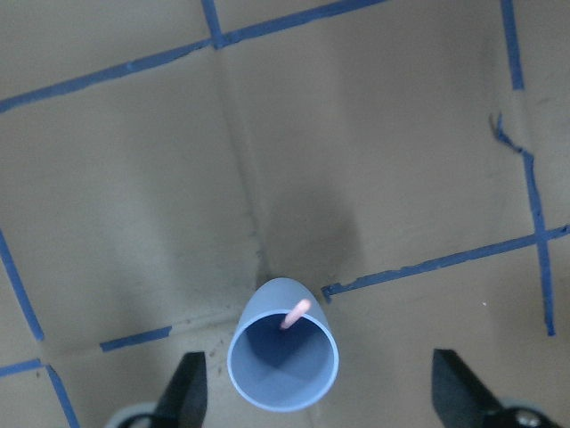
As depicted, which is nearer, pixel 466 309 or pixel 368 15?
pixel 368 15

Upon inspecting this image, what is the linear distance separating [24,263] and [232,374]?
237 millimetres

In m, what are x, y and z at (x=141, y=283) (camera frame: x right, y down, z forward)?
(-0.140, 0.069, 0.387)

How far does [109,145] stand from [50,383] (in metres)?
0.247

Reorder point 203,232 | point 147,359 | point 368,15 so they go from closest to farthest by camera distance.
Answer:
point 368,15 → point 203,232 → point 147,359

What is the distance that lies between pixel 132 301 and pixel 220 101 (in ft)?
0.673

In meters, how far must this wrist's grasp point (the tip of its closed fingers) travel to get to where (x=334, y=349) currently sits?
0.135

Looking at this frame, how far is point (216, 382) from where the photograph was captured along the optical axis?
1.338 ft

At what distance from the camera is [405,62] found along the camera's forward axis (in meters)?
0.350

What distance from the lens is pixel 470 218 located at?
376 millimetres

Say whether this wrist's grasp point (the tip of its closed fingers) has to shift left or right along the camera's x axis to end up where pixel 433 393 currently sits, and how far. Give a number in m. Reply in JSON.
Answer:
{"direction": "right", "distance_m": 0.044}

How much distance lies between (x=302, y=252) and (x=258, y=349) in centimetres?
9.3

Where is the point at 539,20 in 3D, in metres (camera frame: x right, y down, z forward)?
(0.209, -0.161, 0.344)

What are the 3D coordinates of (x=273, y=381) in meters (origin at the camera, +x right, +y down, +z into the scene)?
(-0.013, 0.134, 0.325)

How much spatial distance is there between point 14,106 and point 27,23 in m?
0.070

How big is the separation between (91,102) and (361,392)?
37.1cm

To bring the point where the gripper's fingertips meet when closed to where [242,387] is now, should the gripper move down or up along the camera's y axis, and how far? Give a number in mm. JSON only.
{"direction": "down", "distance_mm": 67}

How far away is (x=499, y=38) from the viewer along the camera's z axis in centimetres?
34.6

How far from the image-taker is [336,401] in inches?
16.24

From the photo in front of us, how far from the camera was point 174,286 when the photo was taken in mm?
388

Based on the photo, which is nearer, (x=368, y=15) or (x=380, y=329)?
(x=368, y=15)

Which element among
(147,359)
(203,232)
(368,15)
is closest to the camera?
(368,15)

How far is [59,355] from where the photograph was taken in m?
0.402

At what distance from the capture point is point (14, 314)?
393mm

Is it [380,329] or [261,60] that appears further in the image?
[380,329]

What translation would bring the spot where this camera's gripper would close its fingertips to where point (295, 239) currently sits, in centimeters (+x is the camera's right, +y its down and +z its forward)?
(-0.6, -3.4, 22.0)

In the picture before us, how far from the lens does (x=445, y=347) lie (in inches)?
15.77
